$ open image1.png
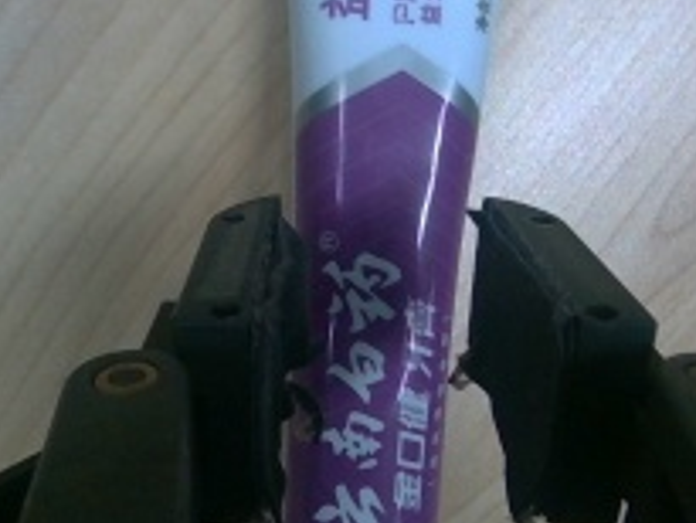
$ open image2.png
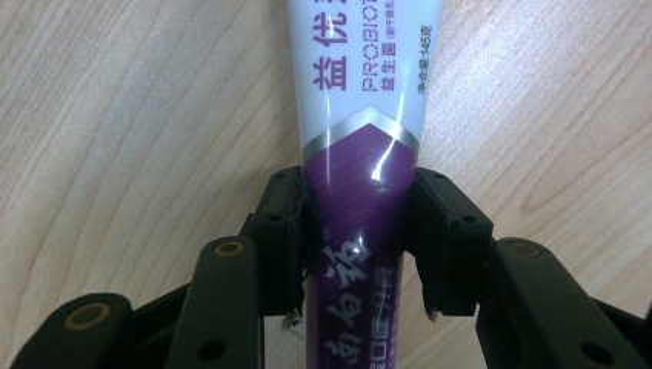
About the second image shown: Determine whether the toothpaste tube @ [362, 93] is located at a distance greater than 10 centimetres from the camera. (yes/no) no
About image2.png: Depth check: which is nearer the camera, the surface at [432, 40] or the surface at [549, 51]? the surface at [432, 40]
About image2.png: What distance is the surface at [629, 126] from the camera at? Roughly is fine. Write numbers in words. eleven centimetres
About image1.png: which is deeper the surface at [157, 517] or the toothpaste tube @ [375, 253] the toothpaste tube @ [375, 253]
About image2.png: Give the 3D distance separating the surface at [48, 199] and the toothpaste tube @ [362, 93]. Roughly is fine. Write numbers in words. ten centimetres
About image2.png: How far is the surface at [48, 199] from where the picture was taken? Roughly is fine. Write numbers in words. eleven centimetres
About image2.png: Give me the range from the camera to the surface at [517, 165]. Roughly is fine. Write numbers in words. eleven centimetres
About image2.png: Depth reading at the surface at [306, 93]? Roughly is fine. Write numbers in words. eight centimetres
